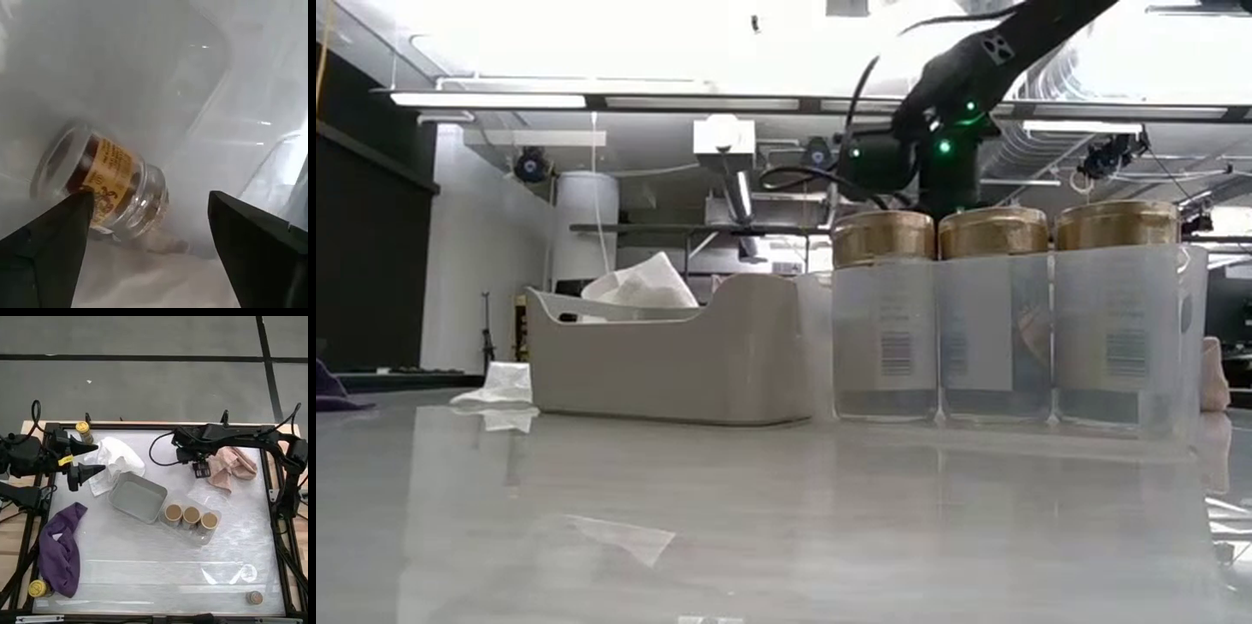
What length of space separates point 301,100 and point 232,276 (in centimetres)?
13.5

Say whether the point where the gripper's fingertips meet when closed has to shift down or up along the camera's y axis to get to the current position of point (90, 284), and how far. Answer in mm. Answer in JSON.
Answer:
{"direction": "down", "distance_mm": 41}

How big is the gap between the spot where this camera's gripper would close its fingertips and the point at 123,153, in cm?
2.6

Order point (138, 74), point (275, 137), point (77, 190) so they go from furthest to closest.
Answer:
point (275, 137) > point (138, 74) > point (77, 190)

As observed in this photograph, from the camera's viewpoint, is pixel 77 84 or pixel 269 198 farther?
pixel 269 198

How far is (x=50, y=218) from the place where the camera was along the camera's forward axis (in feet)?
0.25

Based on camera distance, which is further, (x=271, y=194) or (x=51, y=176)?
(x=271, y=194)

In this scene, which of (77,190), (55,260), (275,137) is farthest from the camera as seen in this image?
(275,137)

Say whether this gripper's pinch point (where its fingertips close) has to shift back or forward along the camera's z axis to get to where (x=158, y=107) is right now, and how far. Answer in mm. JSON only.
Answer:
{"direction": "forward", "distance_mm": 39}

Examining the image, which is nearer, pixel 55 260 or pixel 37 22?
pixel 55 260

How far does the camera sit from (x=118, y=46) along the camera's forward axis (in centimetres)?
13.0

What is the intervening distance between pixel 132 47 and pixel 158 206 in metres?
0.08

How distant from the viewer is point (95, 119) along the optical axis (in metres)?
0.14

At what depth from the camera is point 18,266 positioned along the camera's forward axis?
0.05 m

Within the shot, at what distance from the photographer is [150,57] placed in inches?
5.41

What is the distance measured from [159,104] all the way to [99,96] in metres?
0.03

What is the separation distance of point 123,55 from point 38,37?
0.04m

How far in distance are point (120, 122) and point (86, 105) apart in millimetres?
20

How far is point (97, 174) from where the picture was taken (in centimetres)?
11.0

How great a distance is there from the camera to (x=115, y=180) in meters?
0.12

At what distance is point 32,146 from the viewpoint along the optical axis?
0.13 m

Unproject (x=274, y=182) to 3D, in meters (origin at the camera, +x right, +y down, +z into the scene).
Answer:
(0.082, 0.020, 0.201)

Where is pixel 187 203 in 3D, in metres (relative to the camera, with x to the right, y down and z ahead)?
(0.021, 0.031, 0.179)

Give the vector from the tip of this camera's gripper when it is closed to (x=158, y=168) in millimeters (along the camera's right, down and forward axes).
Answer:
(3, -11, 36)

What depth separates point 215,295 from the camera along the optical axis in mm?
138

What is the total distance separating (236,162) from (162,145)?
54 mm

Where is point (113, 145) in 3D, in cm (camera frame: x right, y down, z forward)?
(-1.8, -0.4, 12.1)
